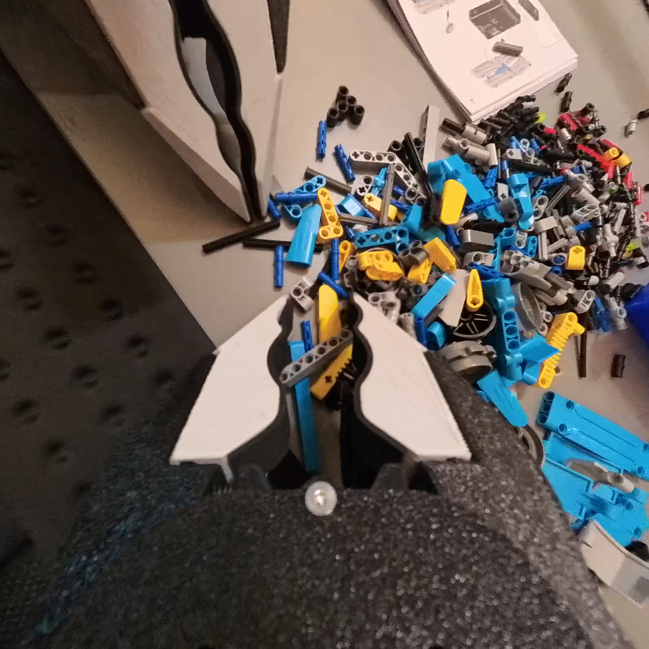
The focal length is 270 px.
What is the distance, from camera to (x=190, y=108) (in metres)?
0.112

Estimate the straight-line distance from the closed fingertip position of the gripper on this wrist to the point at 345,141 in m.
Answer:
0.111

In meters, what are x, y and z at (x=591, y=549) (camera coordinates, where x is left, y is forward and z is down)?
(-0.159, 0.162, 0.134)

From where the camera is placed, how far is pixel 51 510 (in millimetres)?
112

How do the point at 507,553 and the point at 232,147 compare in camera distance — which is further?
the point at 232,147

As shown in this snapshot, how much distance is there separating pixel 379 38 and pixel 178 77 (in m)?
0.171

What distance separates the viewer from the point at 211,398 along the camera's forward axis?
77 millimetres

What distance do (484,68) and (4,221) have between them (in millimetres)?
313

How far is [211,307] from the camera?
0.154 m

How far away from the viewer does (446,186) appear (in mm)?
170

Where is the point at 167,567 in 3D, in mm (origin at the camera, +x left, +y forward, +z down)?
(25, 43, 38)

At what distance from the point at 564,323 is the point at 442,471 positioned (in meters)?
0.176

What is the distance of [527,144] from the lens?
0.663 feet

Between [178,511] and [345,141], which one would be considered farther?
[345,141]

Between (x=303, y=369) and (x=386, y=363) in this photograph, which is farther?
(x=303, y=369)

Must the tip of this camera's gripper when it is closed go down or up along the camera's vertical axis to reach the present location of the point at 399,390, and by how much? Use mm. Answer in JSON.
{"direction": "down", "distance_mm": 34}

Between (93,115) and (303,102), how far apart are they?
123 millimetres

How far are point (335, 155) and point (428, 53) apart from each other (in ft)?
0.356

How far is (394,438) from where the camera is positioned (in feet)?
0.218

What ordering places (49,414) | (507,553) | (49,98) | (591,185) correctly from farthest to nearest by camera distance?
(591,185) → (49,98) → (49,414) → (507,553)

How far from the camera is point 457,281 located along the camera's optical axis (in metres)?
0.158

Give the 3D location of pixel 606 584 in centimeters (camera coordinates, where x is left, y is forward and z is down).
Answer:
(-17.8, 17.2, 16.4)

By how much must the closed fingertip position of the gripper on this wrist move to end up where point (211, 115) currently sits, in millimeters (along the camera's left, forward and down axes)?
(48, -36, -74)

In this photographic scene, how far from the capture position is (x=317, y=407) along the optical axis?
157 millimetres

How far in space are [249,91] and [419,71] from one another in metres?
0.154

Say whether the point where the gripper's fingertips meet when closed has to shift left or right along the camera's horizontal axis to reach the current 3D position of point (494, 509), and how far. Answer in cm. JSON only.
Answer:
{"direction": "right", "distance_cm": 3.4}

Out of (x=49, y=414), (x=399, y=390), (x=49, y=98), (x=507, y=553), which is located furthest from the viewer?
(x=49, y=98)
